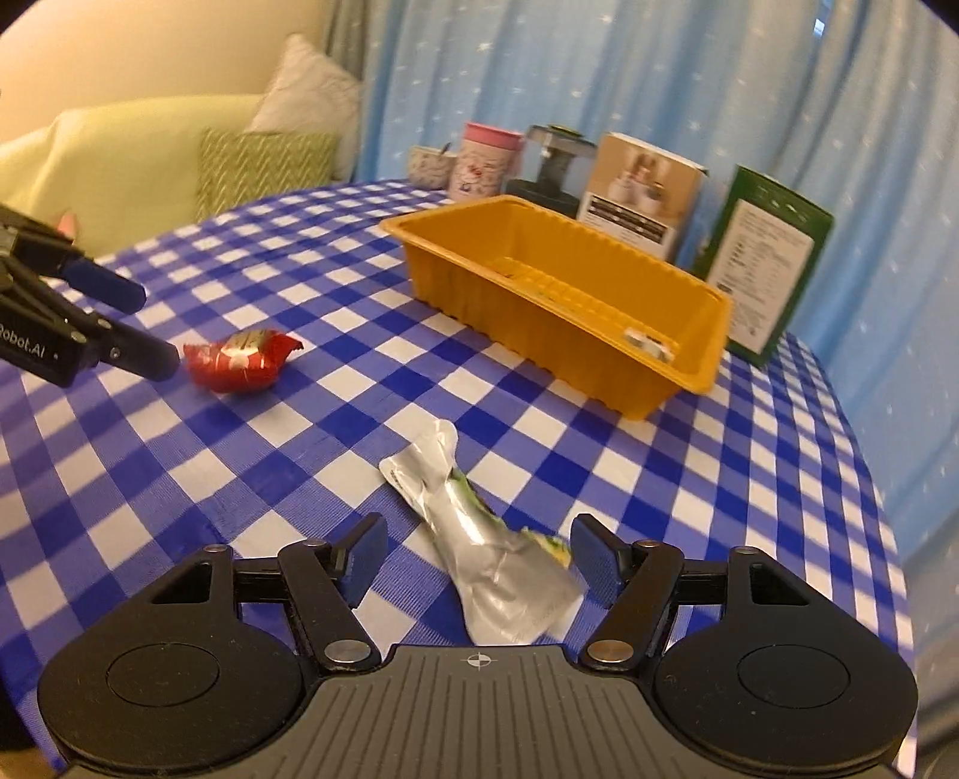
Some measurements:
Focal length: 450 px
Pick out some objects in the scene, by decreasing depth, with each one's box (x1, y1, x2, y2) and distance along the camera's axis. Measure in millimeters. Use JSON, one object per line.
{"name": "beige pillow", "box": [247, 34, 361, 181], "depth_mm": 1030}
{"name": "green pillow", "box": [197, 129, 339, 221], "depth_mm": 972}
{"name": "beige cup", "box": [407, 146, 457, 190], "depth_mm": 681}
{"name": "pink canister", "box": [448, 122, 524, 201], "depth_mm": 623}
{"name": "black coffee grinder", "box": [505, 125, 596, 219], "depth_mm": 566}
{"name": "brown cardboard box", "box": [578, 133, 707, 261], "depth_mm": 496}
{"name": "green box", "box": [693, 167, 833, 367], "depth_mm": 378}
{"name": "yellow plastic bin", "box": [382, 196, 732, 418], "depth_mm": 376}
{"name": "red snack packet", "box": [183, 330, 303, 393], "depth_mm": 221}
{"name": "silver snack wrapper", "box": [379, 420, 582, 645], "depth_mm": 174}

